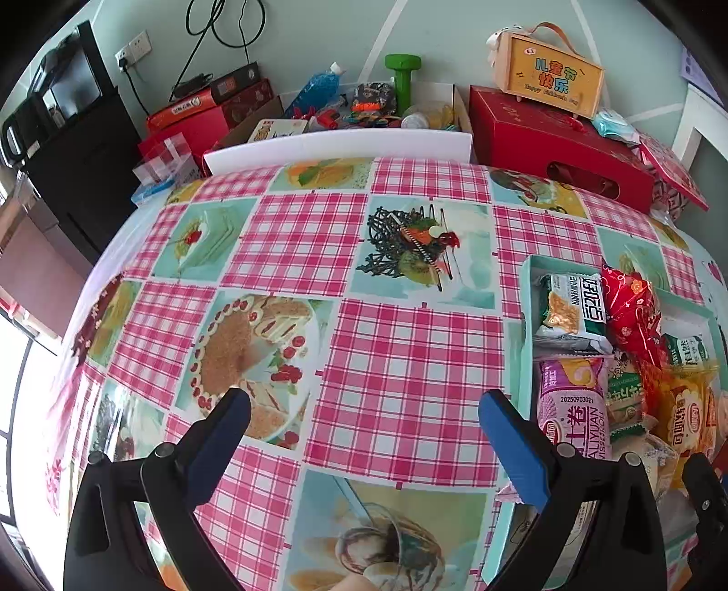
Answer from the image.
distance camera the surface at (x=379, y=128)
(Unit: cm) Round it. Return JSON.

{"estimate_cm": 29}

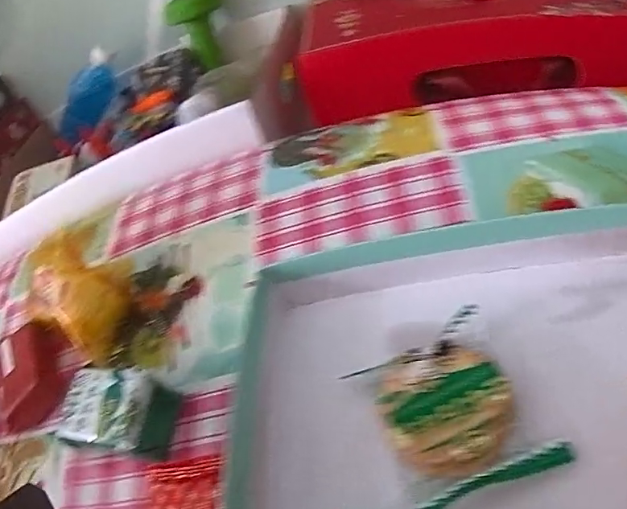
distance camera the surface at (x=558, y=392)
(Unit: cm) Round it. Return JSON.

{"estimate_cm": 17}

